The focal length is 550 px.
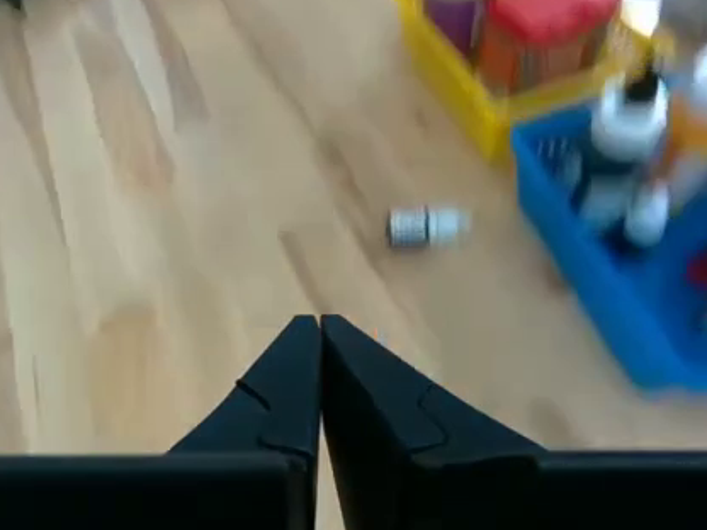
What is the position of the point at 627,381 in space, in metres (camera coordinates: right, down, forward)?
(0.133, 0.057, 0.293)

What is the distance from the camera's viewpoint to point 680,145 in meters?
0.284

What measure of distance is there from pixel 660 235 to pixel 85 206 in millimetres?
352

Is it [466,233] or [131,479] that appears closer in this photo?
[131,479]

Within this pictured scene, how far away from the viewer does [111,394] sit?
297 mm

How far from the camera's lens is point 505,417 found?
286 mm

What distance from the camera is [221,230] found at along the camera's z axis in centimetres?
35.2

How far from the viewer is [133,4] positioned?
1.613 ft

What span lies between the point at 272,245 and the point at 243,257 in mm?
20

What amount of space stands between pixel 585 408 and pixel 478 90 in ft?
0.581

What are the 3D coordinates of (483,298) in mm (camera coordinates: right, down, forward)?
(70, 18, 320)

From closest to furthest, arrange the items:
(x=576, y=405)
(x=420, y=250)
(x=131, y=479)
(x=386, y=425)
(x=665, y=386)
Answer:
(x=131, y=479)
(x=386, y=425)
(x=665, y=386)
(x=576, y=405)
(x=420, y=250)

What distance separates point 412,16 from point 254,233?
17.6 centimetres

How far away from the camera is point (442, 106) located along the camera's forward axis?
0.397 m

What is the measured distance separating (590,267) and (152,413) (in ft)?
0.768

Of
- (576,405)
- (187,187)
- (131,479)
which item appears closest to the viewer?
(131,479)

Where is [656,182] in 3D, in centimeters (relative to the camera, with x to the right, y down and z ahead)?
(15.2, -4.2, 30.2)

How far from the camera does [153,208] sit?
364 mm

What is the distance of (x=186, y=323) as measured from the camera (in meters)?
0.318

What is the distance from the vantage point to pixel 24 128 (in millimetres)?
414

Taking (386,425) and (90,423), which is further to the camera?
(90,423)

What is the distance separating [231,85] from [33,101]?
0.175 metres

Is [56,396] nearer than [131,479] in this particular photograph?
No
